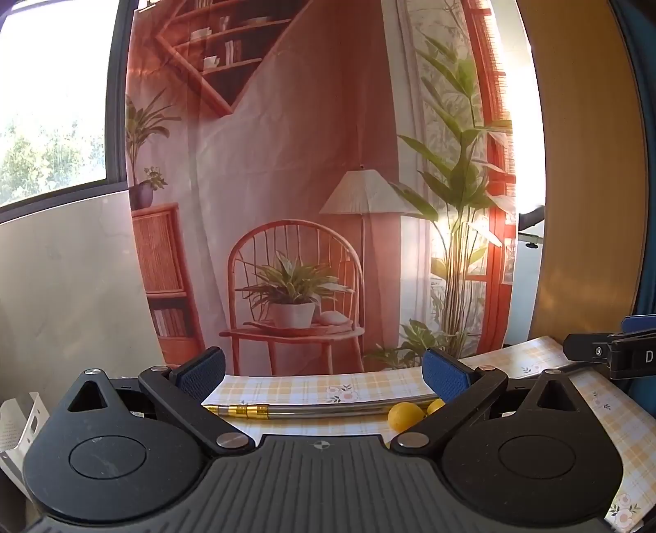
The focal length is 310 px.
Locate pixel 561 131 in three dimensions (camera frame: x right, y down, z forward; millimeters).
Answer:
(613, -369, 537)

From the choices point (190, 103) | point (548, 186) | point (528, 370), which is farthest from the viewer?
point (190, 103)

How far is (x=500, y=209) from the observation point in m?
0.786

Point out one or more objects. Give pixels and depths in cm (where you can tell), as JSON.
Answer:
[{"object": "white rack", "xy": [20, 426]}, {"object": "rod", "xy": [312, 411], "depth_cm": 51.9}, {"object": "lemons", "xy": [403, 414], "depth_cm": 45.5}]

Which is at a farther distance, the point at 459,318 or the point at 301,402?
the point at 459,318

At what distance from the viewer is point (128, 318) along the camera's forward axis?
3.655 feet

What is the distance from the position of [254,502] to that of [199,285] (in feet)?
3.149

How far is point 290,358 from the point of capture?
0.978 metres

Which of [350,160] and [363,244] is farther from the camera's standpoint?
[363,244]

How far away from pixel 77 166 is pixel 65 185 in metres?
0.103

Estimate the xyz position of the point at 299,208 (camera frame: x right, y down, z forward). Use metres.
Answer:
(-0.062, -0.186, 0.834)

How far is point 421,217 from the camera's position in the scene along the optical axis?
81.9 centimetres

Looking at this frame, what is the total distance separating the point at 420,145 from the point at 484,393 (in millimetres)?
817

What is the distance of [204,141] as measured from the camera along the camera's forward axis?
0.793m

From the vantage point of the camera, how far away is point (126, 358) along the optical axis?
1116 mm

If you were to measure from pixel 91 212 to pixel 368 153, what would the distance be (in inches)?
41.37

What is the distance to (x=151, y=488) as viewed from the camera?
0.130 feet

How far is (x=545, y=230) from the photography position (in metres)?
0.652
